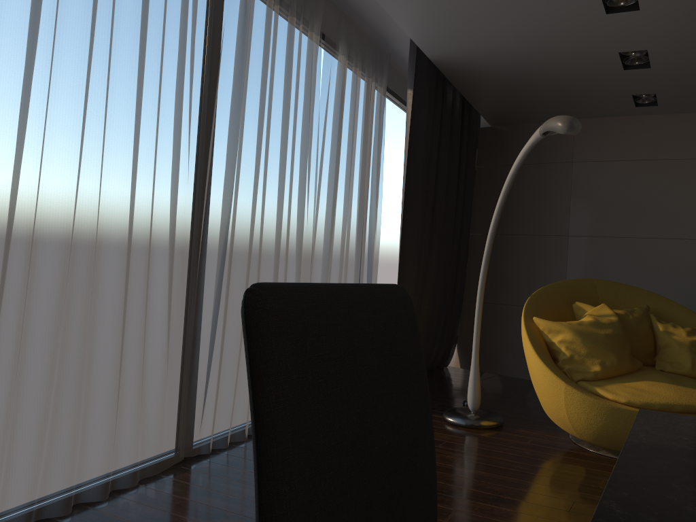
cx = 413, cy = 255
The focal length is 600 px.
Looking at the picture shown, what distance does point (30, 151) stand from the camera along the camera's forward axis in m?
2.02

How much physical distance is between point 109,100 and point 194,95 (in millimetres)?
464

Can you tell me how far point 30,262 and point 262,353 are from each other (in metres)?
1.90

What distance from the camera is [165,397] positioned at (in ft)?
8.61

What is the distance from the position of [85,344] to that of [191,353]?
642 mm

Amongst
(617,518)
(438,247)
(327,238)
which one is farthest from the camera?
(438,247)

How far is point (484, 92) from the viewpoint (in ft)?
16.3

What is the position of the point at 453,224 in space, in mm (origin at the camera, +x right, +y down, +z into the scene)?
(357, -276, 5434)

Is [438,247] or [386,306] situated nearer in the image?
[386,306]

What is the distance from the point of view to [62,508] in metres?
2.17

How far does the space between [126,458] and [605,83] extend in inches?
158

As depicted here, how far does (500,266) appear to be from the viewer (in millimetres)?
5975

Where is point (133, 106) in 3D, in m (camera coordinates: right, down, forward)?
(-1.11, -0.59, 2.37)

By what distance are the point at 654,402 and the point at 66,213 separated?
2852 mm

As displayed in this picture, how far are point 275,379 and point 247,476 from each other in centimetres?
239

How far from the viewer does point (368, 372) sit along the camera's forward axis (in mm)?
733

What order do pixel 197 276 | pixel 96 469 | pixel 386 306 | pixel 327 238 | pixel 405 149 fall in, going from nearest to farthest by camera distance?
pixel 386 306, pixel 96 469, pixel 197 276, pixel 327 238, pixel 405 149

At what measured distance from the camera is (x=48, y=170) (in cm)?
211

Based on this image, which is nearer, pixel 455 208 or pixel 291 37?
pixel 291 37

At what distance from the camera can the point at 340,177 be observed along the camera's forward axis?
4.20 meters

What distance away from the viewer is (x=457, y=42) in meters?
3.94

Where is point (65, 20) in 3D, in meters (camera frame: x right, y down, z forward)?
(-1.25, -0.84, 2.14)
